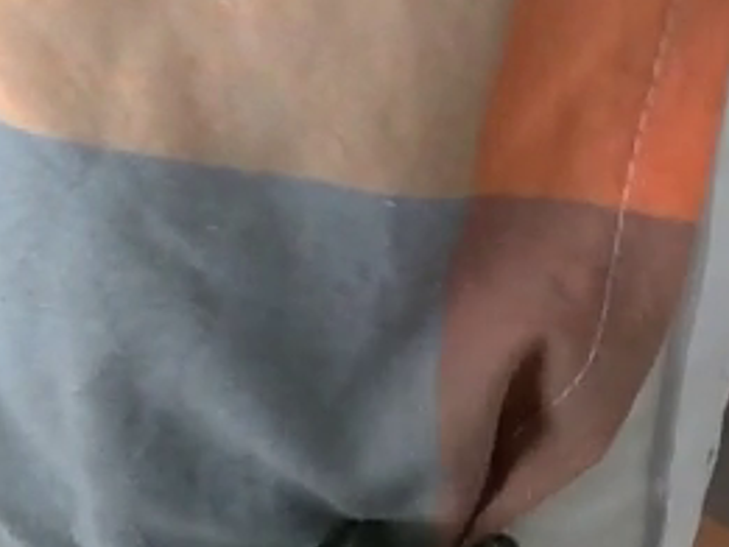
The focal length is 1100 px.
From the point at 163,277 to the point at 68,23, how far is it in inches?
1.06

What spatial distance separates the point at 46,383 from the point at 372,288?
0.040 meters

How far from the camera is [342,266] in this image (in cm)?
12.2

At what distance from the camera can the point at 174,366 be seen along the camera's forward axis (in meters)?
0.126

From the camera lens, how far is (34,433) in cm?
13.5

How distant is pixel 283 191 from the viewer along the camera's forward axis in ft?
0.395

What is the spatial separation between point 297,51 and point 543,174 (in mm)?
29

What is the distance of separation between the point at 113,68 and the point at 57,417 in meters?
0.042

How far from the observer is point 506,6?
114 millimetres

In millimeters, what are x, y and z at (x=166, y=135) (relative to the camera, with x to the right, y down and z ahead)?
(-20, -14, 119)

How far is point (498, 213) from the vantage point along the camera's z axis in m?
0.122

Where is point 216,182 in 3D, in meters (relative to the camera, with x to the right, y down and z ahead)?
(-0.015, -0.009, 0.120)

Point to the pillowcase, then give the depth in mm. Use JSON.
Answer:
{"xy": [129, 171], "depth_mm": 120}

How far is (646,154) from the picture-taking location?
0.123m

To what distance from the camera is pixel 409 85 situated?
0.378ft
